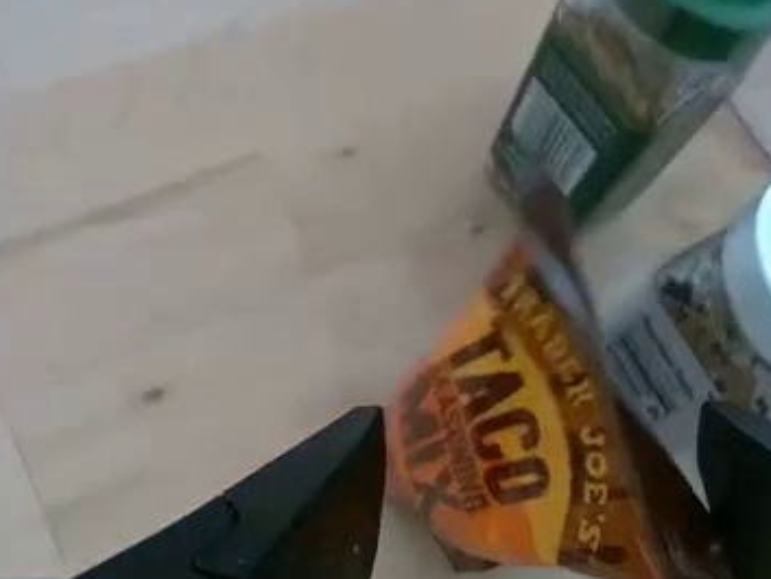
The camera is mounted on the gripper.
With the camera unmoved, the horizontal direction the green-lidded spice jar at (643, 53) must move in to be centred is left.
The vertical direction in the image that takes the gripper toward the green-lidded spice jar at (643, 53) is up.
